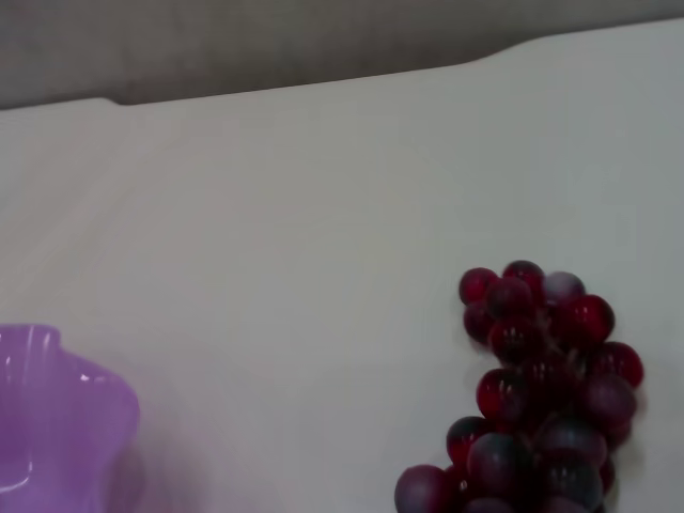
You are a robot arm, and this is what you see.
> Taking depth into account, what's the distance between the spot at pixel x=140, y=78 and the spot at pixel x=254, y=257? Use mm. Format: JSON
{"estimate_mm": 328}
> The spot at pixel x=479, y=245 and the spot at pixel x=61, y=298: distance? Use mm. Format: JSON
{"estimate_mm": 261}
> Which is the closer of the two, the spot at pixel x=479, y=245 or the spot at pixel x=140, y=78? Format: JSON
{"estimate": "spot at pixel x=479, y=245"}
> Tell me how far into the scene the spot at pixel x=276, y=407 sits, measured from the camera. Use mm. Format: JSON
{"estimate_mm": 292}
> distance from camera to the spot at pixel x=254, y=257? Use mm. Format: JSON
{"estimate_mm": 382}
